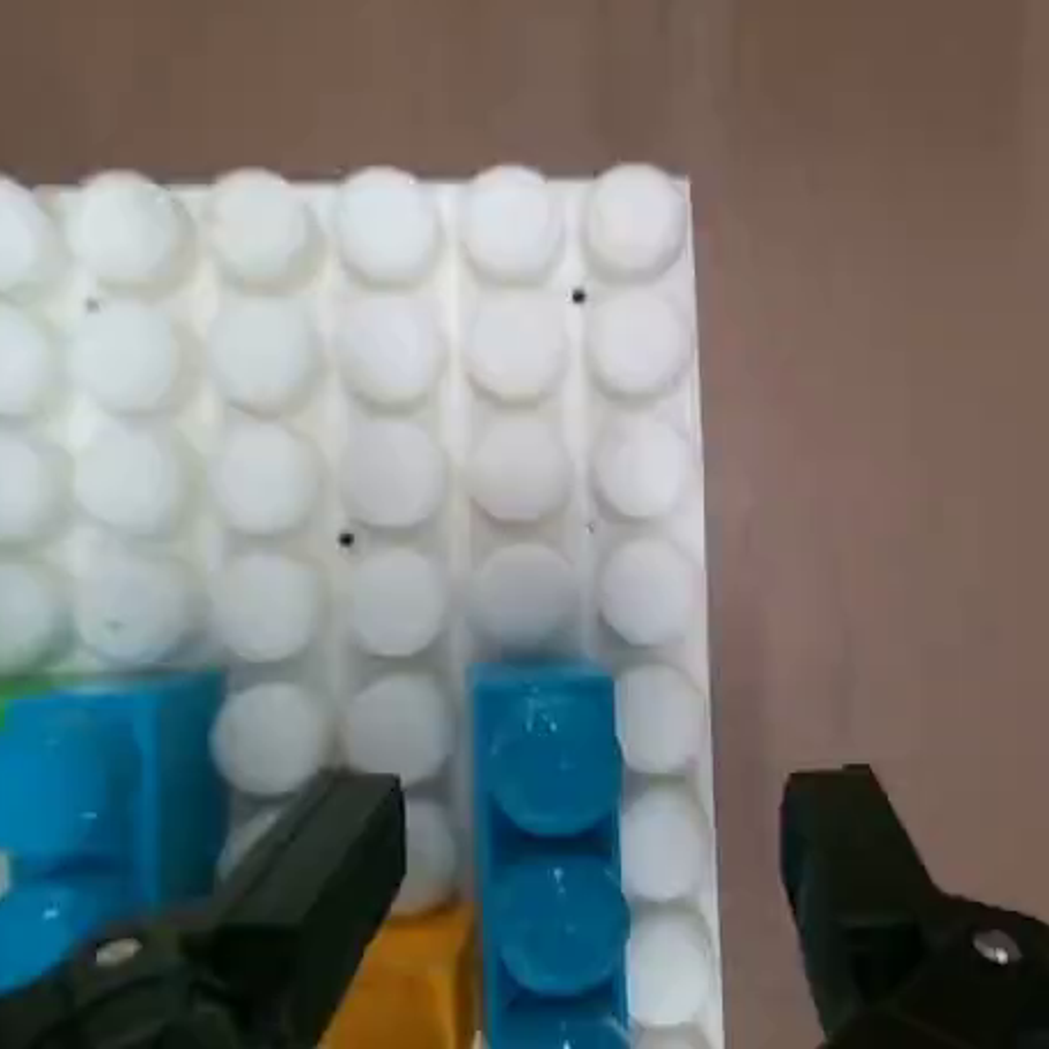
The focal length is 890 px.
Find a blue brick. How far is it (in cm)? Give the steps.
Pixel: (546, 845)
Endpoints: (476, 860), (616, 852)
Span in the image = √((616 - 476)² + (860 - 852)²) = 140 px
Real span ≈ 2.9 cm
Distance = focal length × real span / span in the image = 890 × 2.9 / 140 = 18.4 cm
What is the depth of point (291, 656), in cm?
21.9
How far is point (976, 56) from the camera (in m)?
0.270
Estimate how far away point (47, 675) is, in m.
0.217
